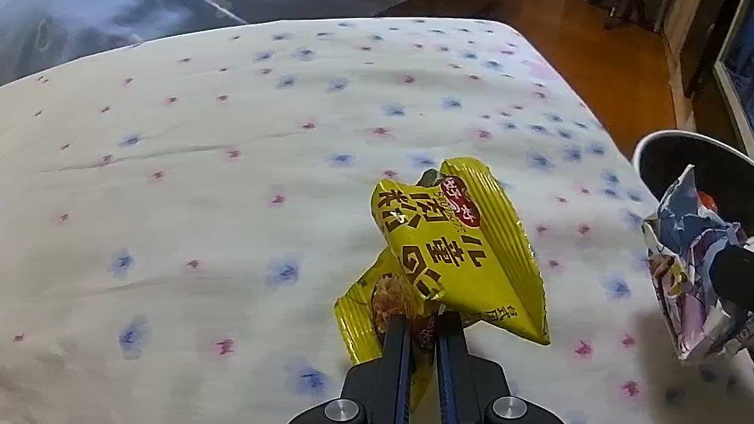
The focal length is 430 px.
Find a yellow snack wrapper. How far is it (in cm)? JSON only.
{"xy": [456, 244], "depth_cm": 11.4}
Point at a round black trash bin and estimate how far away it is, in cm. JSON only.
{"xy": [750, 196], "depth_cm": 32.2}
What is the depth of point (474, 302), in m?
0.10
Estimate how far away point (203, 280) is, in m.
0.16
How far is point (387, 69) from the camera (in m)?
0.28
